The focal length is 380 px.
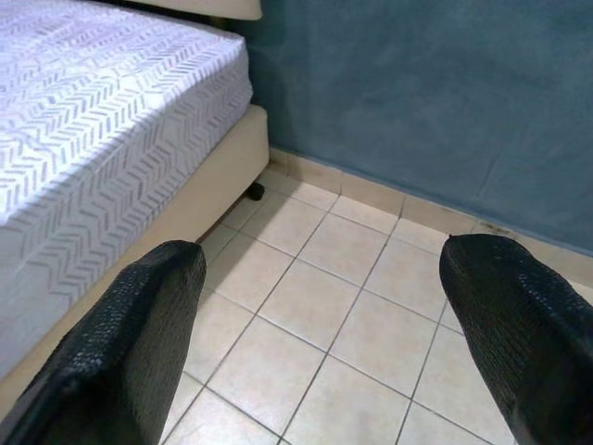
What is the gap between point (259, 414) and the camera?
744 millimetres

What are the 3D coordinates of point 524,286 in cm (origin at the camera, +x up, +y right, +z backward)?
(-1.2, 4.1, -6.9)

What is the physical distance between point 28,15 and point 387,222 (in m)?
1.07

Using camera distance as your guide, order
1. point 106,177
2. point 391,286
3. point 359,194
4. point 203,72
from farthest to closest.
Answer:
1. point 359,194
2. point 391,286
3. point 203,72
4. point 106,177

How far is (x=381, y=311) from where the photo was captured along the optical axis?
875mm

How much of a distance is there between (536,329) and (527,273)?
0.49 inches

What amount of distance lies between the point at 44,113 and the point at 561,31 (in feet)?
2.88

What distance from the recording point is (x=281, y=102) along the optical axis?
1.02 m

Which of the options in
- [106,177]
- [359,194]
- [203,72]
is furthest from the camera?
[359,194]

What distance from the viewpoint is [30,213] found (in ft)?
1.77

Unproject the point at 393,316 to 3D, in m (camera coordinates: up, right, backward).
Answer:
(-0.218, 0.217, -0.866)

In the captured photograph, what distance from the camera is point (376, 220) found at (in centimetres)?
105.0

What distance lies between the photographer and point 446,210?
0.96m

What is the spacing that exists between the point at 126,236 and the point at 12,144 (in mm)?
227

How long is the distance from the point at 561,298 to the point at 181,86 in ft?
2.48

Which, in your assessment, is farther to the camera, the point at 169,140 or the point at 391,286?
the point at 391,286

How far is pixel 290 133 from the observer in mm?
1084

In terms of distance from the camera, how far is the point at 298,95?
3.194 feet

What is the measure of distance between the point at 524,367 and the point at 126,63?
865 mm

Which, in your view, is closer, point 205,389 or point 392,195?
point 205,389

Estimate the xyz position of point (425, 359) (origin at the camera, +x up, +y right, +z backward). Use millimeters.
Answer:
(-294, 271, -803)

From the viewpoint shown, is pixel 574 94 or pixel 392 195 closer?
pixel 574 94

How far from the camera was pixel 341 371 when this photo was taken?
0.79 m
